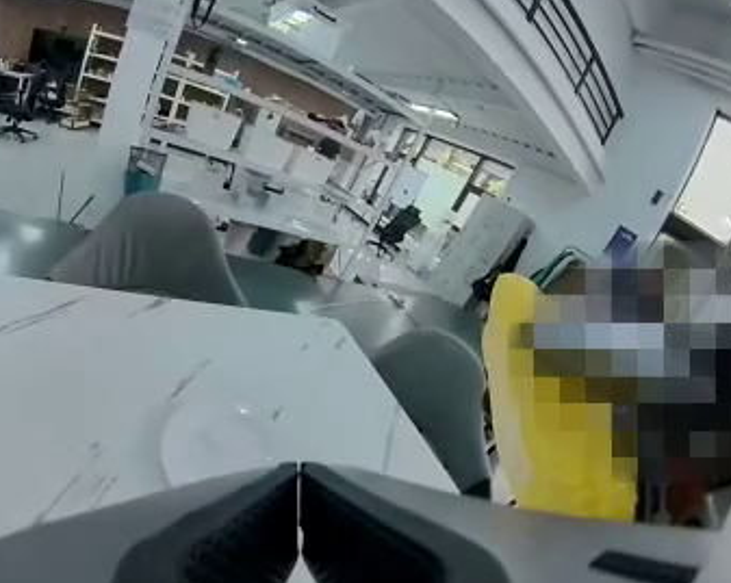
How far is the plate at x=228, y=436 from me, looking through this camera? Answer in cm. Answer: I'd estimate 34.0 centimetres.
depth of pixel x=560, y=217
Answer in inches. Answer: Somewhere near 181.4 inches.
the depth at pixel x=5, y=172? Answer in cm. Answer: Close to 191.0 centimetres.
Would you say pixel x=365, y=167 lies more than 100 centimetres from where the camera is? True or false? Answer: true
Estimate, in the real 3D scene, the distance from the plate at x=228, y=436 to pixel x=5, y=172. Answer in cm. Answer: Roughly 388.9 centimetres.
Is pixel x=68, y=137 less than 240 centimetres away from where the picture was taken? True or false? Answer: false
